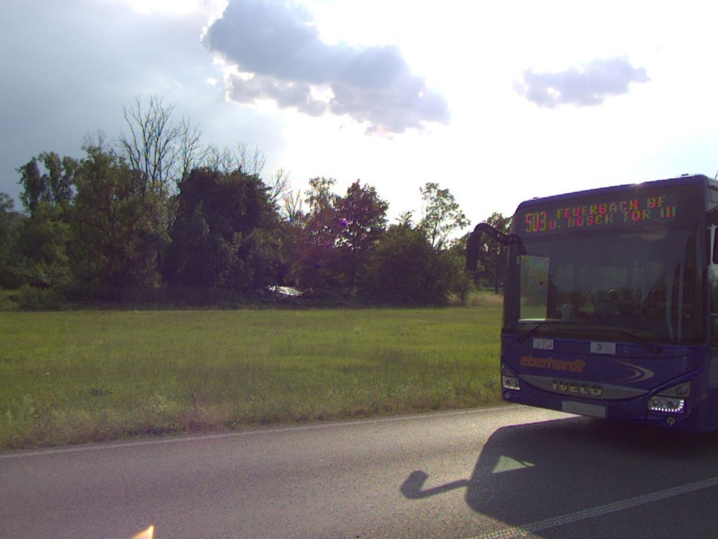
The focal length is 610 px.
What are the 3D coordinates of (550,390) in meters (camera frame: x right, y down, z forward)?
(2.65, 1.63, 8.81)

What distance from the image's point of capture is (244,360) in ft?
48.8

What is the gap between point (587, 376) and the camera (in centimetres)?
838

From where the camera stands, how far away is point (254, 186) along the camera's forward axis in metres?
57.7

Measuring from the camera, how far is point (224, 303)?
45728 mm

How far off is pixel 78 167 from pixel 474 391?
51518mm

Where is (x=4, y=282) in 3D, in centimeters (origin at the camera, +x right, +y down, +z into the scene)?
(-2516, 82, 4065)

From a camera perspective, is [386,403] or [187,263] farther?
[187,263]

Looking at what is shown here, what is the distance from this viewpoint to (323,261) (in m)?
65.2

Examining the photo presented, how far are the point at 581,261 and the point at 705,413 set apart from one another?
3013 mm

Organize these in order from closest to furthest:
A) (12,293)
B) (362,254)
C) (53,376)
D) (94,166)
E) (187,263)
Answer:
1. (53,376)
2. (12,293)
3. (187,263)
4. (94,166)
5. (362,254)

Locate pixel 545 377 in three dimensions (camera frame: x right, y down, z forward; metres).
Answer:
(2.63, 1.48, 8.97)

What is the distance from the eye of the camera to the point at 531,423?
8.00 m

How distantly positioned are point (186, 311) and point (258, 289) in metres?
16.1

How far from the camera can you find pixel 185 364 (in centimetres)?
1298

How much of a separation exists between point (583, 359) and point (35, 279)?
42.4 meters

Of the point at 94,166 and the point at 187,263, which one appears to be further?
the point at 94,166

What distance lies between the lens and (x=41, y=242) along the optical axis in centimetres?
4768

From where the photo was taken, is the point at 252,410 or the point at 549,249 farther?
the point at 549,249

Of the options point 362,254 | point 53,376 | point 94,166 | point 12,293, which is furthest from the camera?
point 362,254

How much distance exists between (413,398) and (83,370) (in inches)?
293

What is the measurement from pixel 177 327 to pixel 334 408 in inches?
782

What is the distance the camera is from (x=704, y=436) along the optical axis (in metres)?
7.72
